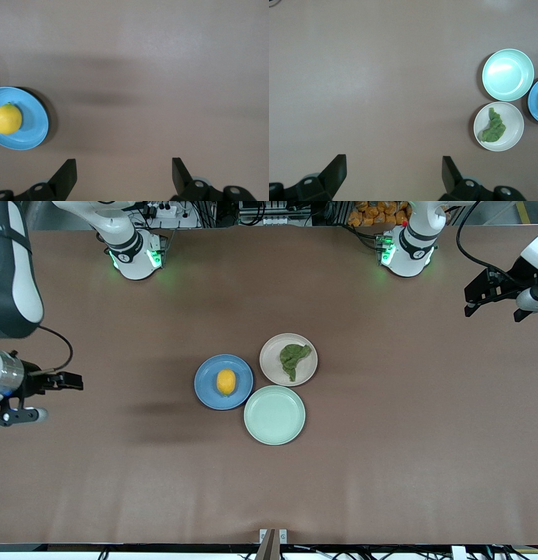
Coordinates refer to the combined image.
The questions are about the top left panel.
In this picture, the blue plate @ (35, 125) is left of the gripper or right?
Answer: I'd say left.
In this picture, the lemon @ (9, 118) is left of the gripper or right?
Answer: I'd say left.
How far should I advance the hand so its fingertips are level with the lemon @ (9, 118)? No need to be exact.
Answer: That'd be 28 centimetres.
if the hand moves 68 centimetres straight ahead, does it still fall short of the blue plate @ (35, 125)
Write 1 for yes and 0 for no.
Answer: 0
